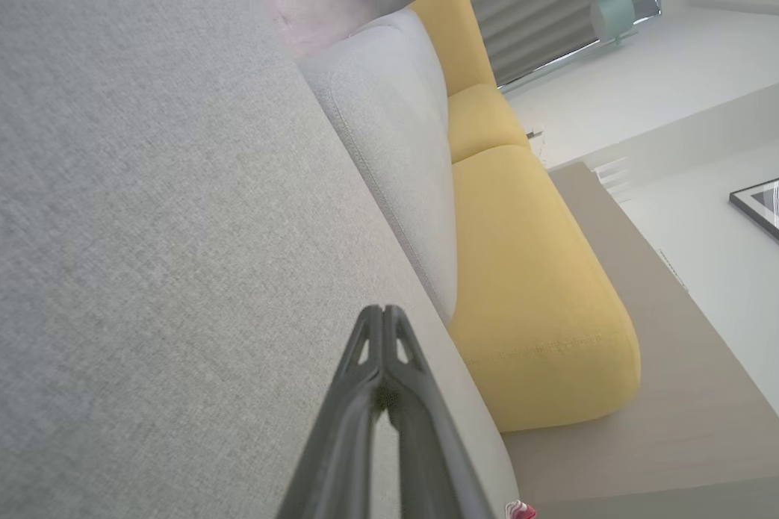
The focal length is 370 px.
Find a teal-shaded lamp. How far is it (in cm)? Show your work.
Pixel: (607, 25)
Edges: (591, 21), (633, 21)
Span in pixels = 633 - 591 = 42 px
Physical span: about 27.8 cm
Distance = focal length * physical span / span in pixels = 370 * 27.8 / 42 = 244.9 cm
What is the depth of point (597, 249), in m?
1.280
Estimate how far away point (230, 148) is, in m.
0.215
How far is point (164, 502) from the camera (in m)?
0.135
